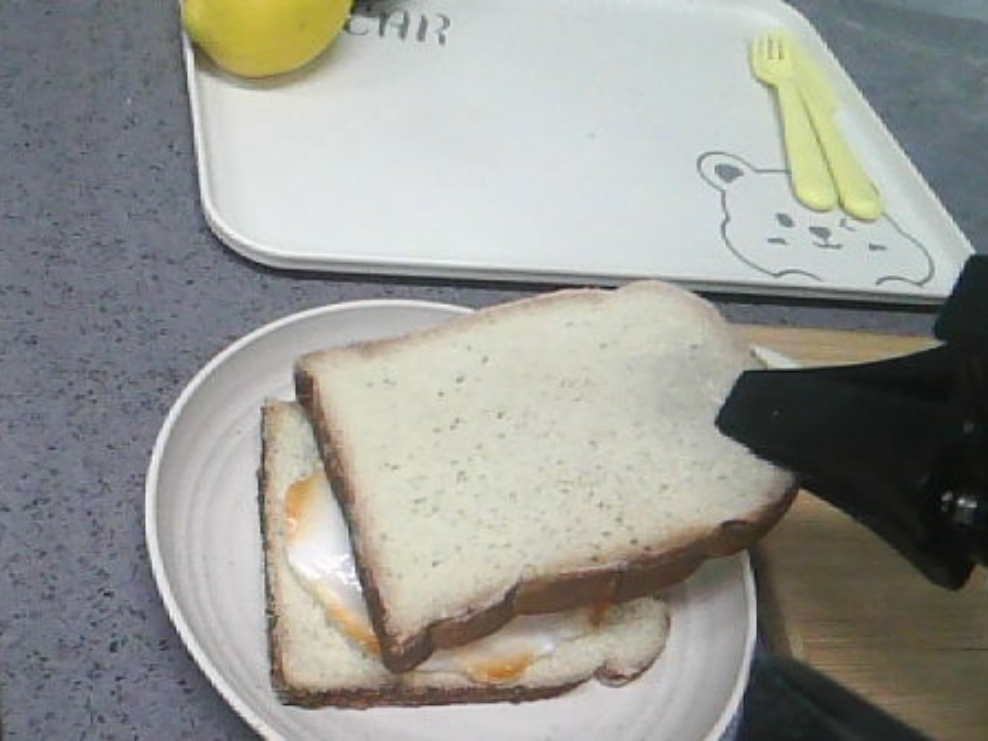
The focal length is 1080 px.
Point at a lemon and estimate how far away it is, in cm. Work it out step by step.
Pixel: (256, 38)
Edge pixels: (192, 38), (334, 38)
Size in the image = 334 - 192 = 142 px
Physical size ≈ 6.5 cm
Distance from the camera = focal length * physical size / size in the image = 1080 * 6.5 / 142 = 49.4 cm
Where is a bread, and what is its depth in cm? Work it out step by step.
Pixel: (530, 462)
Edge pixels: (347, 515), (723, 397)
Size in the image = sqrt((723 - 347)^2 + (515 - 397)^2) = 394 px
Physical size ≈ 12.3 cm
Distance from the camera = focal length * physical size / size in the image = 1080 * 12.3 / 394 = 33.7 cm
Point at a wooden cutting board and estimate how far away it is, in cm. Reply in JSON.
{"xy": [975, 678], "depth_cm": 36.6}
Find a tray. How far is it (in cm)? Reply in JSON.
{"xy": [534, 142], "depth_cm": 52.7}
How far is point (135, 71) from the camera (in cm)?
49.2
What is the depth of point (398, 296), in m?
0.44
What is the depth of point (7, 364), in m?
0.37
